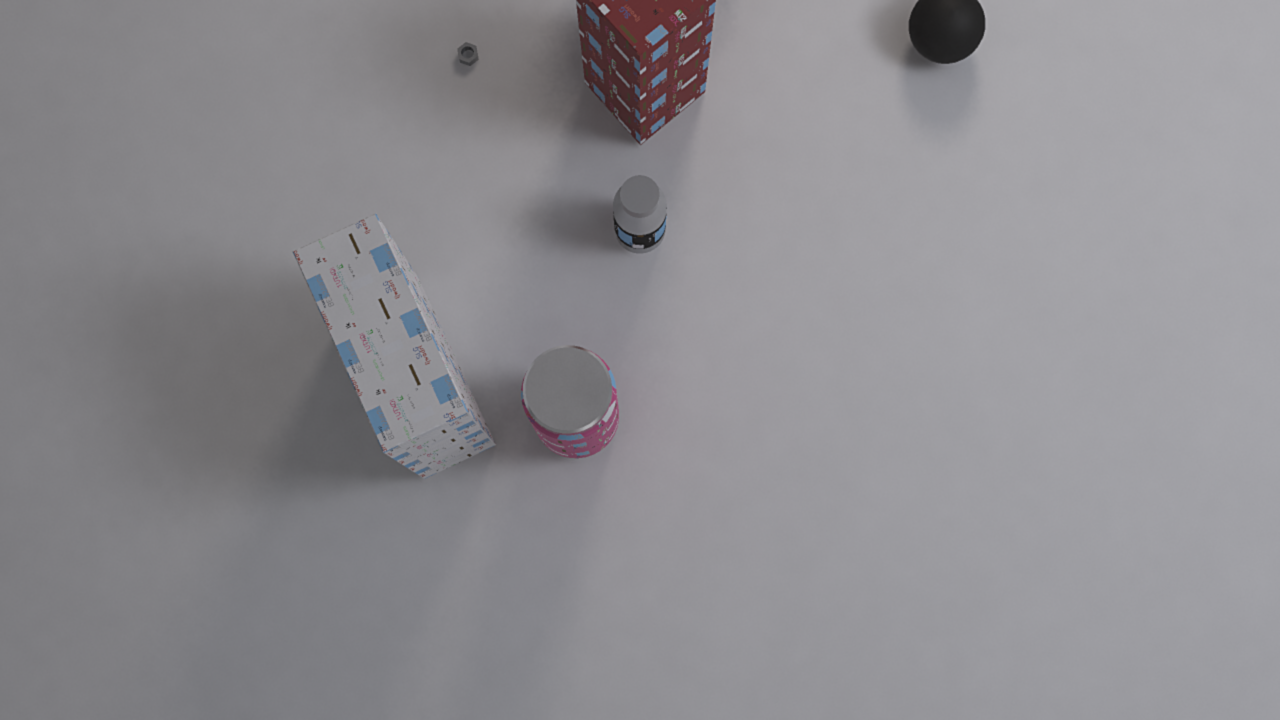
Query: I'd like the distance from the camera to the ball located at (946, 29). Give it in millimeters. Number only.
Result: 1196
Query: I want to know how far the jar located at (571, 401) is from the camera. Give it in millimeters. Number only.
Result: 1054
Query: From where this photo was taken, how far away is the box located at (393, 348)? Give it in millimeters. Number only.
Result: 1013
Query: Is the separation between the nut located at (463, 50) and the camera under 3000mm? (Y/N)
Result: Y
